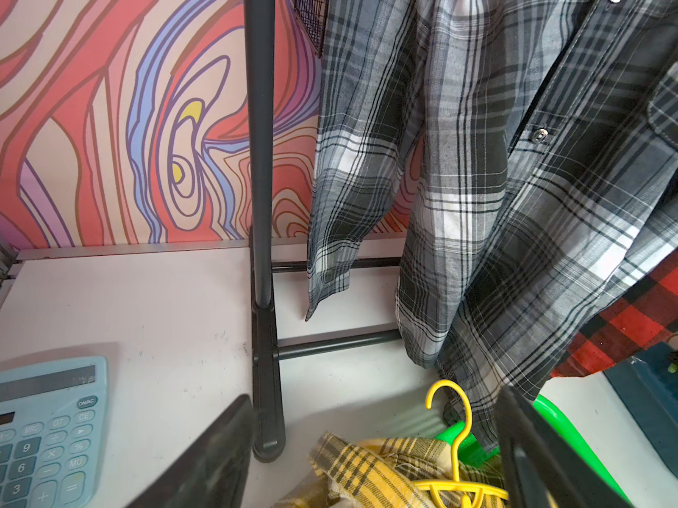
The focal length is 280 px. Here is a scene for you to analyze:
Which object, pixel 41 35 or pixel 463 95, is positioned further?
pixel 41 35

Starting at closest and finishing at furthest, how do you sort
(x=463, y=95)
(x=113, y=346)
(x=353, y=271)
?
(x=463, y=95) → (x=113, y=346) → (x=353, y=271)

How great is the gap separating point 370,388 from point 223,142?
1.450 feet

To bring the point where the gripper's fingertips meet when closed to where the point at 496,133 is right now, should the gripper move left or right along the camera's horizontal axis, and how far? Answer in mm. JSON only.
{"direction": "right", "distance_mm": 114}

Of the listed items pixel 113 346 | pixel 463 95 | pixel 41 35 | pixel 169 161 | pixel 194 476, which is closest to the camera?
pixel 194 476

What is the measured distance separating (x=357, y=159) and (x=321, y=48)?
0.367 feet

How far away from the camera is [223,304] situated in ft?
1.633

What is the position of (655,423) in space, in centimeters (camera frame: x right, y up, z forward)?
(55.0, -27.7, 44.7)

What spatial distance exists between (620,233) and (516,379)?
6.76 inches

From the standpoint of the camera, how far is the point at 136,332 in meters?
0.445

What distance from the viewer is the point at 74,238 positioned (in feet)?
1.732

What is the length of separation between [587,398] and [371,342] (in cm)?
42.0

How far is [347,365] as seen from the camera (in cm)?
46.4

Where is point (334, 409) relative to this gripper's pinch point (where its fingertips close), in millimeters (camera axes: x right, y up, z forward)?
(-14, -163, 323)

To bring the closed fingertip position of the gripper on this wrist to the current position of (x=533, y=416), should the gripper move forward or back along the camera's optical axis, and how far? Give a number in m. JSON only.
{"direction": "back", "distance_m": 0.021}

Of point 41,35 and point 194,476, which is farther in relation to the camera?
point 41,35

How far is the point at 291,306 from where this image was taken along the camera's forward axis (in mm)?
519

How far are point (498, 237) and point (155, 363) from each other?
47.6 centimetres

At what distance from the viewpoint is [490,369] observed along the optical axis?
1.070ft

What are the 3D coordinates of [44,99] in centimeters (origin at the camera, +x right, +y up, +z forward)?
(-36.7, 18.2, 39.0)

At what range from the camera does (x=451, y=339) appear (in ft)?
1.326

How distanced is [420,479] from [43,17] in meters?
0.611

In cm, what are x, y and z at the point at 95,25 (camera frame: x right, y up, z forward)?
(-28.2, 25.0, 35.6)

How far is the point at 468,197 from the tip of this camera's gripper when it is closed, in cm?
20.7

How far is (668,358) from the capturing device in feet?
1.706

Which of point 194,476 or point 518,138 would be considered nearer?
point 194,476

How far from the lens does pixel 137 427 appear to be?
370 mm
